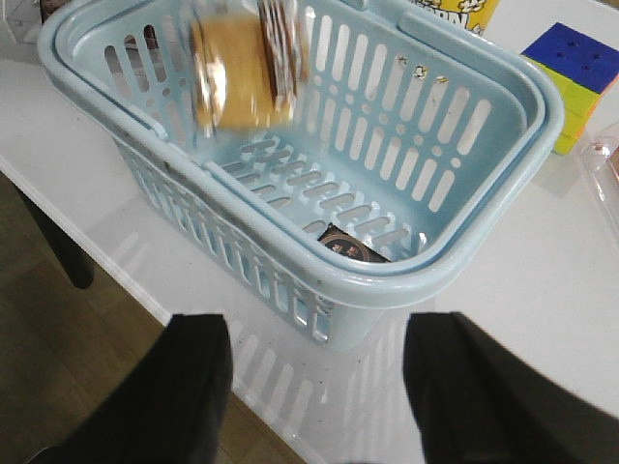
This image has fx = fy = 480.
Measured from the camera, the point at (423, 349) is 0.098 meters away.
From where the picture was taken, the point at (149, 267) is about 0.424 meters away.
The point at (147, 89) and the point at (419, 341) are 0.388 meters apart.
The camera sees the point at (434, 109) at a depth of 0.387 meters.
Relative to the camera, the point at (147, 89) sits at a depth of 0.423 meters.
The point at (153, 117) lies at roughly 0.428 meters from the camera.
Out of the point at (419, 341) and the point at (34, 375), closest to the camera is the point at (419, 341).
